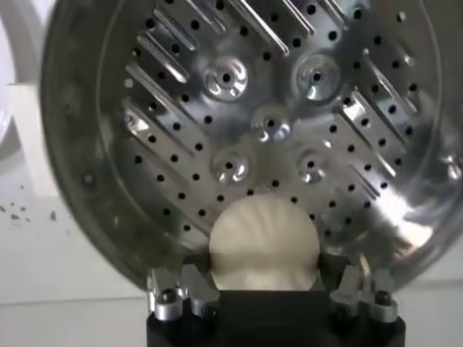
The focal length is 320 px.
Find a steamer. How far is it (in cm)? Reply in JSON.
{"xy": [270, 124], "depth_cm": 27.2}
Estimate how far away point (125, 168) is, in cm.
28.5
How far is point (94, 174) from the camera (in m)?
0.251
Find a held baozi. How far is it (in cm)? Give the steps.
Position in the image: (264, 244)
Edge pixels: (209, 242), (319, 242)
Apparent size = 319 - 209 = 110 px
Real size ~ 7.7 cm
Depth = focal length * real size / apparent size = 320 * 7.7 / 110 = 22.4 cm
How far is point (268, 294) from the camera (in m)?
0.163
